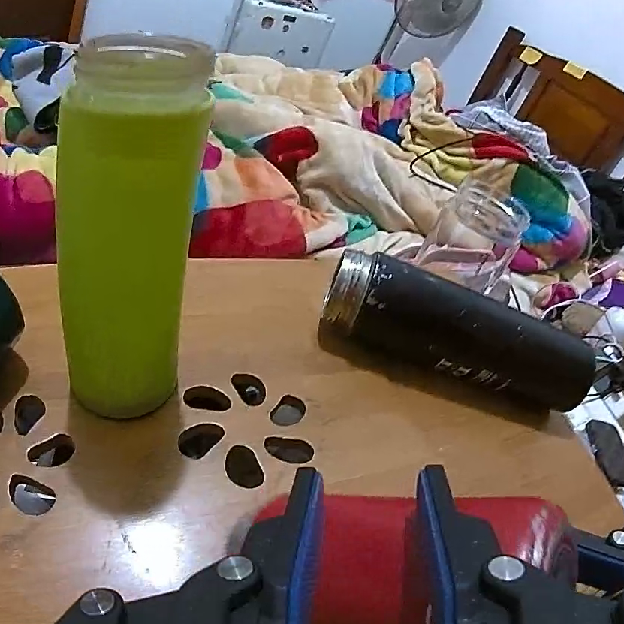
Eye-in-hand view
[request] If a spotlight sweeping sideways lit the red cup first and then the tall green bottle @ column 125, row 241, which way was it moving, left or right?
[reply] Left.
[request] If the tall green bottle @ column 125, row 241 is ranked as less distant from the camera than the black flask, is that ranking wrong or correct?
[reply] Correct.
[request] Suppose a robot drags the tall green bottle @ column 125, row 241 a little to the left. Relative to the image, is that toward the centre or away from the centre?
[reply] Away from the centre.
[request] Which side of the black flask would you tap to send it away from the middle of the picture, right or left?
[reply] Left.
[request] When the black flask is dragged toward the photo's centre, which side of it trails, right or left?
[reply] Right.
